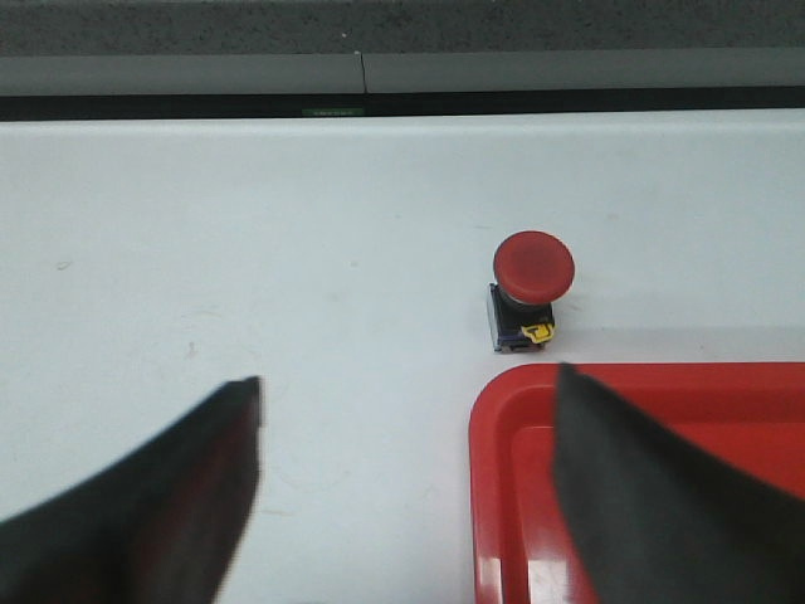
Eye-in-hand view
If the gripper shifted slightly left, as seen from its camera, would its distance to the red button located at <535, 269> become smaller or larger? Format: JSON
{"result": "larger"}
Should a hand pushing the red button located at <535, 269> toward the gripper rest on its left side, camera's view? Format: JSON
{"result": "no"}
